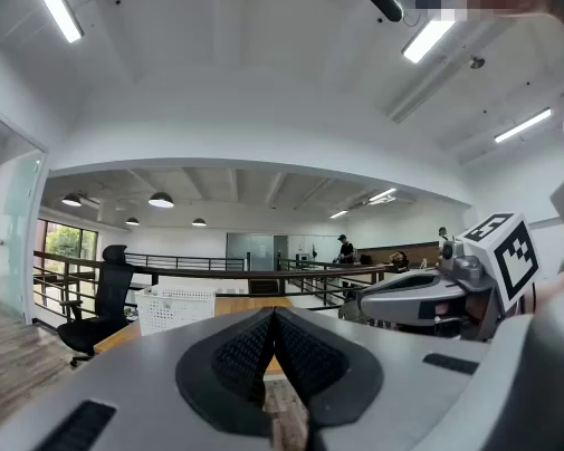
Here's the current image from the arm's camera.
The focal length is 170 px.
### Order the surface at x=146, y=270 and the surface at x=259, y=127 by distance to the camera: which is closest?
The surface at x=146, y=270

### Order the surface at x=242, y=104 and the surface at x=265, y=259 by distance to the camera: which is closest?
The surface at x=242, y=104

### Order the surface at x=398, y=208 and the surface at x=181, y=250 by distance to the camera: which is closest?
The surface at x=398, y=208

